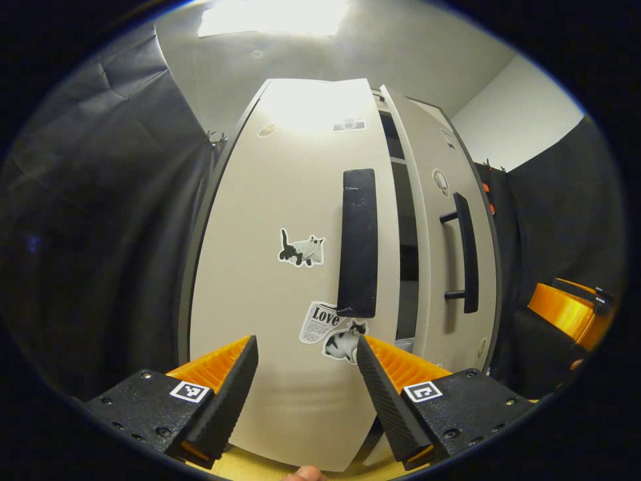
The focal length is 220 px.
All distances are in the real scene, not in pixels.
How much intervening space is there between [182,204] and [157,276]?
1.351 ft

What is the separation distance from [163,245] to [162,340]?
0.475 meters

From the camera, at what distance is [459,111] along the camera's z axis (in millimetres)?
1472

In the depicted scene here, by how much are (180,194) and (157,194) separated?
190mm

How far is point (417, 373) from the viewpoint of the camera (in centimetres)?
8.5

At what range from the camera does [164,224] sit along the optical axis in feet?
2.365

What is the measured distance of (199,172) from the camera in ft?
3.215

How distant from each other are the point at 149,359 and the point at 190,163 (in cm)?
104.8

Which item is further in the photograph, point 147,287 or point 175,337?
point 175,337

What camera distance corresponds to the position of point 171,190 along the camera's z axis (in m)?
0.741

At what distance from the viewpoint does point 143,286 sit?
57.3 cm

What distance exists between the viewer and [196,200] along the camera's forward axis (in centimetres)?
99.0

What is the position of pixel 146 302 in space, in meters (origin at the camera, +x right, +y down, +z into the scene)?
(-0.657, 0.270, 0.578)

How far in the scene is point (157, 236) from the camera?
2.208 feet

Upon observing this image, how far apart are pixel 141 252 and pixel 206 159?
2.462ft

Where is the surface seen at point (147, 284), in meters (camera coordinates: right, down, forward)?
(-0.655, 0.188, 0.597)

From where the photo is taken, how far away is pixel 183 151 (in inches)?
30.10

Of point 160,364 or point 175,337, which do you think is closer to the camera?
point 160,364

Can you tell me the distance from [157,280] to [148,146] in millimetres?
603

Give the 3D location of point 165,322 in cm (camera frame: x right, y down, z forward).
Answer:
(-67.3, 40.8, 68.6)
